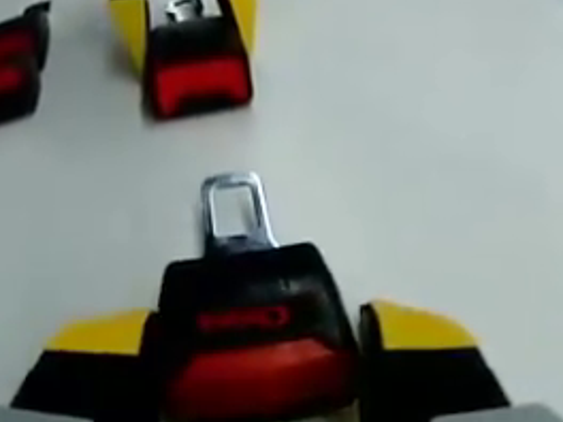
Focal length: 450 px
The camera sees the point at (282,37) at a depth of 10.5 inches.
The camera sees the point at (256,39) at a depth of 10.4 inches.
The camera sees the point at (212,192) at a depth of 6.4 inches.
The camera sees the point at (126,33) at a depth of 8.7 inches.
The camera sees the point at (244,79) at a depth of 7.9 inches.
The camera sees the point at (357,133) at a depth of 7.8 inches.
